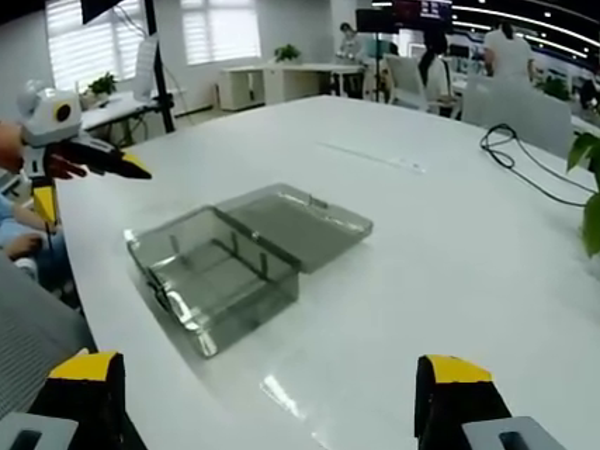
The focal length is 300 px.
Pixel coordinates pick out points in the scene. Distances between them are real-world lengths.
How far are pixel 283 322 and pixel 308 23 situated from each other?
7017 millimetres

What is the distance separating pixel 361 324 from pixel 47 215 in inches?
12.11

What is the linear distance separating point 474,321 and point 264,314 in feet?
0.664

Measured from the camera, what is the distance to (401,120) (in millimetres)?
901

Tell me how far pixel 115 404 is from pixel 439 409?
10.7 centimetres

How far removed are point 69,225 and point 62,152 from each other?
0.598ft

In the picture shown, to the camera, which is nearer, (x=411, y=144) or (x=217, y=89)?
(x=411, y=144)

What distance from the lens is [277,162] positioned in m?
0.588

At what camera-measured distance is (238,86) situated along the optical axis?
4505 mm

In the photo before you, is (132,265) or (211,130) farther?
(211,130)

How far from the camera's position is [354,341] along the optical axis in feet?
0.788

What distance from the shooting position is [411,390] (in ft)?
0.639

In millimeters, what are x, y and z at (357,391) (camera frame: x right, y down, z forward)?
(46, 126, 199)

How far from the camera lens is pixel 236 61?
4957 mm

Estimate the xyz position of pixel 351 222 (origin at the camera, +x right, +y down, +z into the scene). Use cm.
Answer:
(6.1, -0.3, 34.8)

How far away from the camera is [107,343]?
0.738 feet

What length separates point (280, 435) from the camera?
0.559 feet

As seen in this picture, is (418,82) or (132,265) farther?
(418,82)

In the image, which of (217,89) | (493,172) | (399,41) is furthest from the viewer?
(217,89)

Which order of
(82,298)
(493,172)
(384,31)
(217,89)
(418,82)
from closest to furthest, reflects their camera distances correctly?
(82,298) < (493,172) < (418,82) < (384,31) < (217,89)

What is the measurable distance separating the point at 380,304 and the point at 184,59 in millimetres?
5385

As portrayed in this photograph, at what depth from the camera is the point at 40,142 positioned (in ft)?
0.788

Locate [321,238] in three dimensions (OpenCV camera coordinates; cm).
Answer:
(2.3, 1.5, 32.5)
